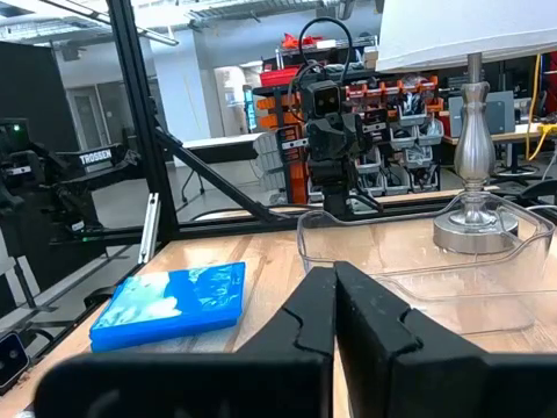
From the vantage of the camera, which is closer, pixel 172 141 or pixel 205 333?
pixel 205 333

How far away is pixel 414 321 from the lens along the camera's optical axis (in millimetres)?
68

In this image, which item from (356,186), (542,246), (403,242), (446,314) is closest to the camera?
(446,314)

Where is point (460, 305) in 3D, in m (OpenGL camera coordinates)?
(0.210, -0.112, -0.424)

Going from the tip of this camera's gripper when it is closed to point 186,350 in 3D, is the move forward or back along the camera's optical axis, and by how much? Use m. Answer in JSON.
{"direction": "forward", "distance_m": 0.317}

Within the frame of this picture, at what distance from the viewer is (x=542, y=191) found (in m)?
0.663

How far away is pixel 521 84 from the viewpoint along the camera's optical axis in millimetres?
3586

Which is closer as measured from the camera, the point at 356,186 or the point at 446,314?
the point at 446,314

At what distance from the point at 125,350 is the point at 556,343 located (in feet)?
1.480

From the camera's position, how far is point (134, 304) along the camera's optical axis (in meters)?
0.469

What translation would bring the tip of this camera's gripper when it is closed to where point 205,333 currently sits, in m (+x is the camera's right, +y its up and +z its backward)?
(-0.102, -0.129, -0.342)

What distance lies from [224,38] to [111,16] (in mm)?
4443

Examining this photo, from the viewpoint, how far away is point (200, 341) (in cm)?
43.7

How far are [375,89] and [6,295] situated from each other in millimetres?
2568

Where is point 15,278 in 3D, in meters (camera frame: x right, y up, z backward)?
(-1.711, -0.450, -2.523)

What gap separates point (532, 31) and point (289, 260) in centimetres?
44.4

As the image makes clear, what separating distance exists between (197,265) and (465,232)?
0.441m

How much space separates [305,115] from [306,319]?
57.8 cm

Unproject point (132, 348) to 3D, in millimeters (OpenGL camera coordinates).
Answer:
(-167, -161, -441)

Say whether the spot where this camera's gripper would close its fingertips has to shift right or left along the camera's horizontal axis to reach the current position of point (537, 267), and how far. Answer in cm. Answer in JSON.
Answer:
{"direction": "right", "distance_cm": 32.5}

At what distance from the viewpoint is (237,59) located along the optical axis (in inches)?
188.02

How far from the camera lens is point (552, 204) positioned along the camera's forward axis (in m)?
0.664

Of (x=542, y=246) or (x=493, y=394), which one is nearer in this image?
(x=493, y=394)

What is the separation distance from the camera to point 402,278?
19.96 inches

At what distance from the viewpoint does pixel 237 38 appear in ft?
15.485

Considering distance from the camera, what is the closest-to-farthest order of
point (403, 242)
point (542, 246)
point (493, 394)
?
point (493, 394)
point (542, 246)
point (403, 242)

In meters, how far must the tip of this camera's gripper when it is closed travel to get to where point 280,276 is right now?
0.471
